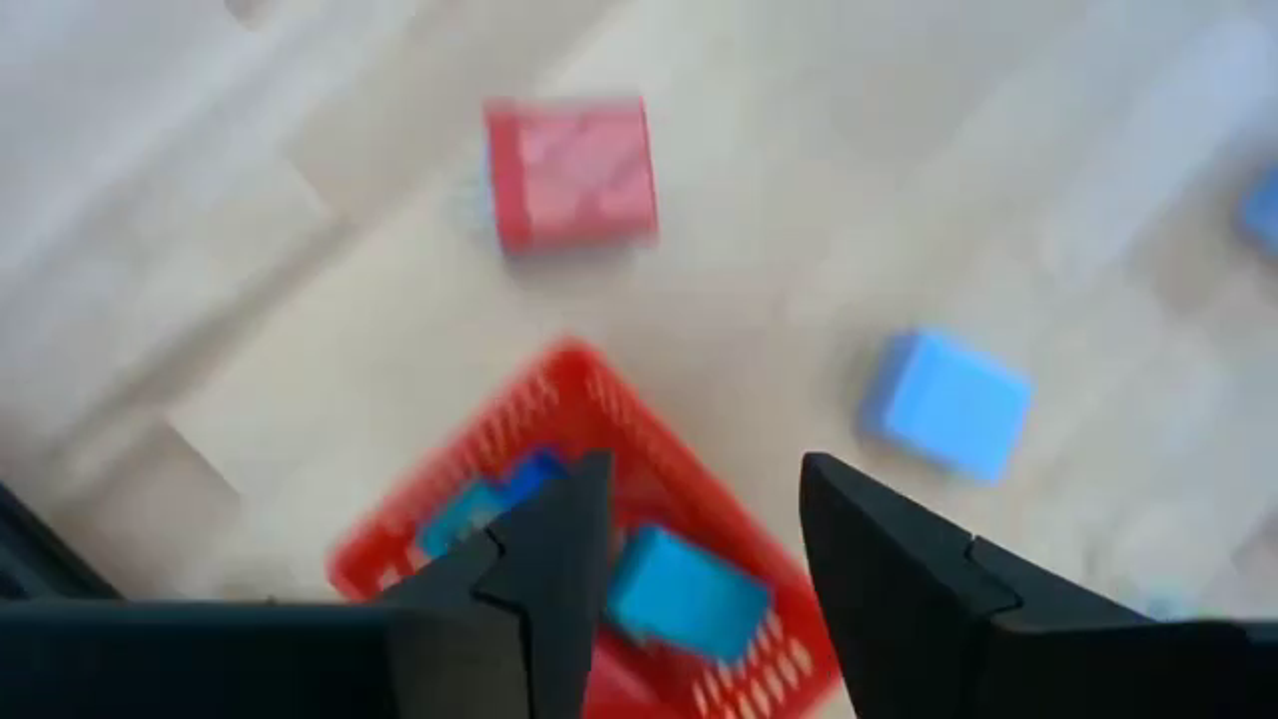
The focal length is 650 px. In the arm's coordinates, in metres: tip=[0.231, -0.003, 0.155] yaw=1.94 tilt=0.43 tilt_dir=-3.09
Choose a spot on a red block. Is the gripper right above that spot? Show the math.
Red block: pixel (574, 174)
Where the gripper would land: (617, 435)
Offset right in the image ~ -0.019 m
Offset up in the image ~ 0.091 m
Image right, in the arm's axes = (cos(yaw), sin(yaw)) = (cos(1.94), sin(1.94)) = (-0.361, 0.933)
Image up, in the arm's axes = (-sin(yaw), cos(yaw)) = (-0.933, -0.361)
Move = offset right * image right + offset up * image up = -0.019 * (-0.361, 0.933) + 0.091 * (-0.933, -0.361) = (-0.078, -0.051) m
Goal = tip + move = (0.231, -0.003) + (-0.078, -0.051) = (0.153, -0.054) m
Length of the move = sqrt((-0.078)**2 + (-0.051)**2) = 0.093 m
Lined up (within 0.02 m)? 0.093 >= 0.02, so no
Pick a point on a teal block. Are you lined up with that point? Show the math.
Teal block: pixel (679, 596)
Where the gripper would land: (617, 435)
Offset right in the image ~ 0.022 m
Offset up in the image ~ -0.060 m
Image right, in the arm's axes = (cos(yaw), sin(yaw)) = (cos(1.94), sin(1.94)) = (-0.361, 0.933)
Image up, in the arm's axes = (-sin(yaw), cos(yaw)) = (-0.933, -0.361)
Move = offset right * image right + offset up * image up = 0.022 * (-0.361, 0.933) + (-0.060) * (-0.933, -0.361) = (0.048, 0.042) m
Goal = tip + move = (0.231, -0.003) + (0.048, 0.042) = (0.279, 0.039) m
Length of the move = sqrt(0.048**2 + 0.042**2) = 0.064 m
Lined up (within 0.02 m)? 0.064 >= 0.02, so no
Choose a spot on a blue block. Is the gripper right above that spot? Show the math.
Blue block: pixel (949, 406)
Where the gripper would land: (617, 435)
Offset right in the image ~ 0.132 m
Offset up in the image ~ 0.011 m
Image right, in the arm's axes = (cos(yaw), sin(yaw)) = (cos(1.94), sin(1.94)) = (-0.361, 0.933)
Image up, in the arm's axes = (-sin(yaw), cos(yaw)) = (-0.933, -0.361)
Move = offset right * image right + offset up * image up = 0.132 * (-0.361, 0.933) + 0.011 * (-0.933, -0.361) = (-0.058, 0.119) m
Goal = tip + move = (0.231, -0.003) + (-0.058, 0.119) = (0.173, 0.116) m
Length of the move = sqrt((-0.058)**2 + 0.119**2) = 0.132 m
Lined up (within 0.02 m)? 0.132 >= 0.02, so no
